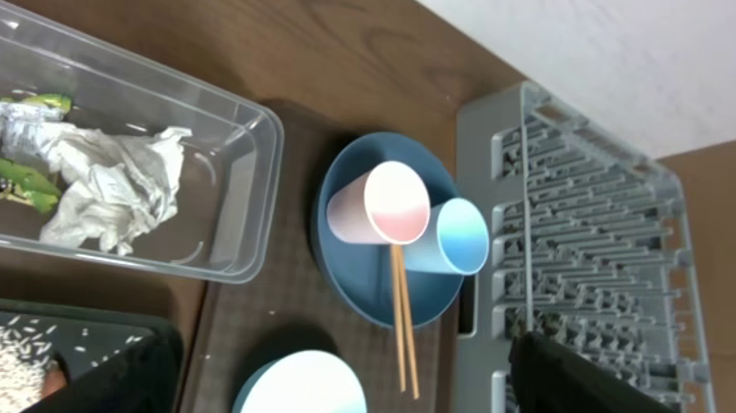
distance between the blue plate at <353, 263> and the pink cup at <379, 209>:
8.8 cm
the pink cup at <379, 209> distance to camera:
39.3 cm
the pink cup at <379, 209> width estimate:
9.5 cm
